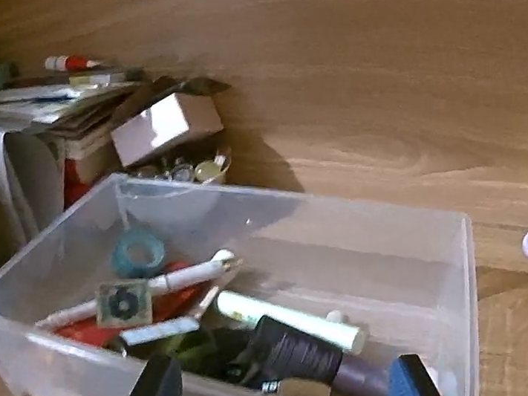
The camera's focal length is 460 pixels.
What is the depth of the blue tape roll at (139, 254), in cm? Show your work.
Physical span ≈ 4.2 cm
Opposite edges: (111, 252), (166, 252)
Apparent span = 166 − 111 = 55 px
Distance = focal length × physical span ÷ apparent span = 460 × 4.2 ÷ 55 = 35.1 cm
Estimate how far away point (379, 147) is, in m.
0.39
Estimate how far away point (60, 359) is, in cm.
20.0
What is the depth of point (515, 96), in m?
0.32
